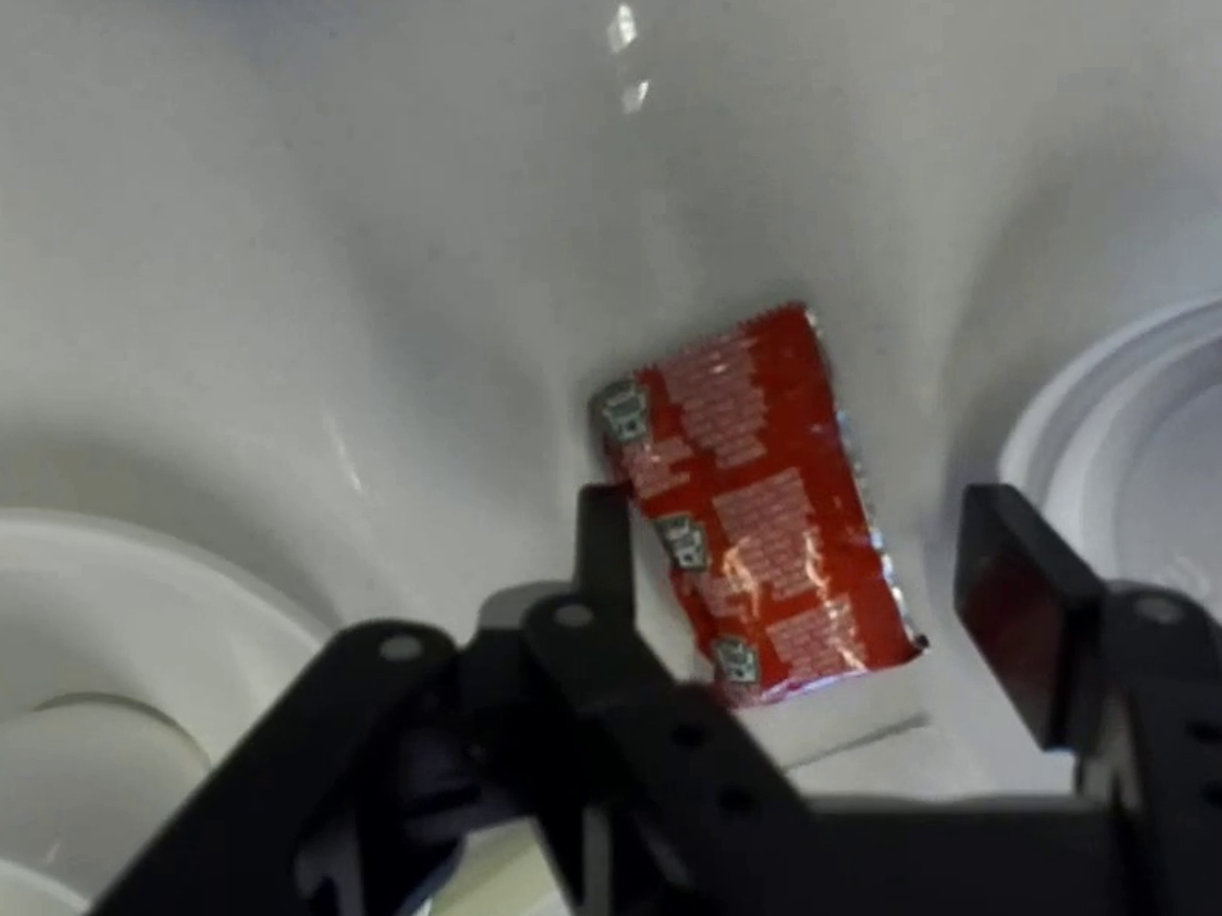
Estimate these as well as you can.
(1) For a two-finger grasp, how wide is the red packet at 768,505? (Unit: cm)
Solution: 3.1
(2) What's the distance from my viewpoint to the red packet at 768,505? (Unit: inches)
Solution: 6.6
